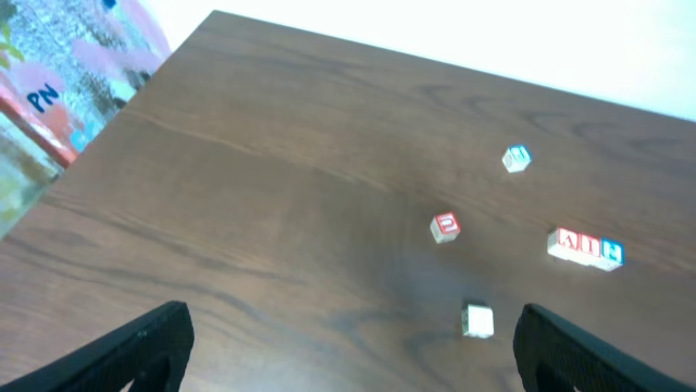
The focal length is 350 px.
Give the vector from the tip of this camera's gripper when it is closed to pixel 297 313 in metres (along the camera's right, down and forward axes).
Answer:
(-0.070, 0.121, 0.373)

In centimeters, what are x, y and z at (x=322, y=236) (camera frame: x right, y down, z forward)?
(-4.2, 5.9, 52.6)

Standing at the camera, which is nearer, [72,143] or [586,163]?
[586,163]

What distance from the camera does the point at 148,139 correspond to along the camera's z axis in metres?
0.606

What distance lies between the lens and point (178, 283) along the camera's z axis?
482mm

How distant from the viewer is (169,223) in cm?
52.7

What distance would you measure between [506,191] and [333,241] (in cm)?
29.6

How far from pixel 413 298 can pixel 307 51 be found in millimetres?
541

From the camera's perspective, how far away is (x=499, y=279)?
50.2 cm

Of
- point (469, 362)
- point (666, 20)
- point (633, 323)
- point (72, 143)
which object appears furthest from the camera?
point (72, 143)

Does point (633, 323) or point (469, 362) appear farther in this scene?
point (633, 323)

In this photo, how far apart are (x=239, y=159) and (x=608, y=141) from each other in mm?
663

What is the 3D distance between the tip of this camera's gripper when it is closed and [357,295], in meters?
0.401

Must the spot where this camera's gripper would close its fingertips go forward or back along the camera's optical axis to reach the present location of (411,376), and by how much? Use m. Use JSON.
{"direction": "forward", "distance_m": 0.340}

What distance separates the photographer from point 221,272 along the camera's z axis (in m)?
0.492

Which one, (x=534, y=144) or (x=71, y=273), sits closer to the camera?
(x=71, y=273)

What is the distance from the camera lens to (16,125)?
72.3 cm

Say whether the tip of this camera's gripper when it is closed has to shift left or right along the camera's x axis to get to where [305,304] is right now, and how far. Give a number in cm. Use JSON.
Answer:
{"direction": "left", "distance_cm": 6.1}

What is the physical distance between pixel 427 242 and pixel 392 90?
31.8 cm

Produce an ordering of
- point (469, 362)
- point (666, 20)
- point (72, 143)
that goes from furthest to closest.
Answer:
point (72, 143)
point (666, 20)
point (469, 362)

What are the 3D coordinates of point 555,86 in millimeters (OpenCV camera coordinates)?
(419, -226, 719)

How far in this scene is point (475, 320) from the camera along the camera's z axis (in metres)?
0.453

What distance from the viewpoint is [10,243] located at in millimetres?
502

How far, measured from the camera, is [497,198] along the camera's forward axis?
57.1cm

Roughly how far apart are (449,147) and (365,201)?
0.615 ft

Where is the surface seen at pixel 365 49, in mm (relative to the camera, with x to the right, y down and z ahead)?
(32, -311, 747)

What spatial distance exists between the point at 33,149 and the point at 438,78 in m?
0.889
